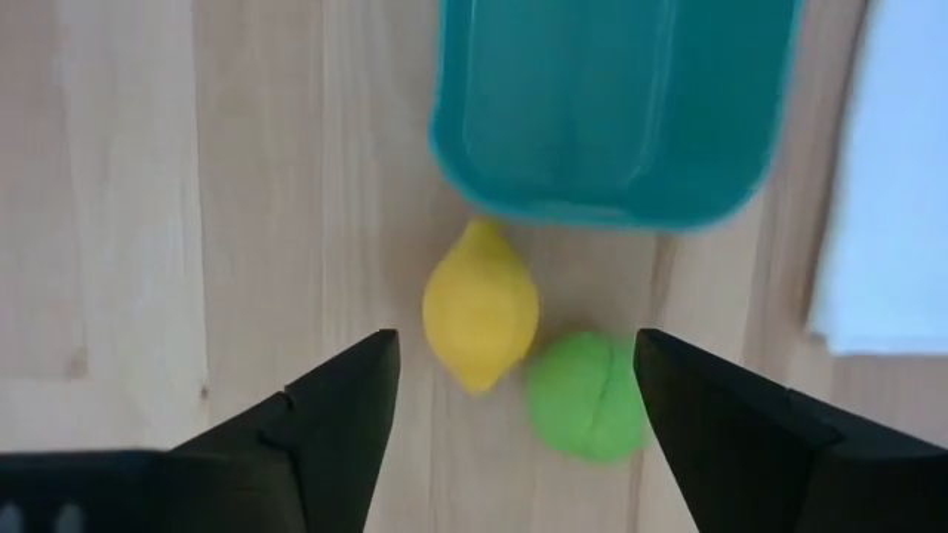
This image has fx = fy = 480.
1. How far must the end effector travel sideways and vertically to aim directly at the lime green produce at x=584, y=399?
Roughly 29 mm right and 49 mm down.
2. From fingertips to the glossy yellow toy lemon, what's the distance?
That's about 58 mm.
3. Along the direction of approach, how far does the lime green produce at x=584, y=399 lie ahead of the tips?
It's 53 mm.
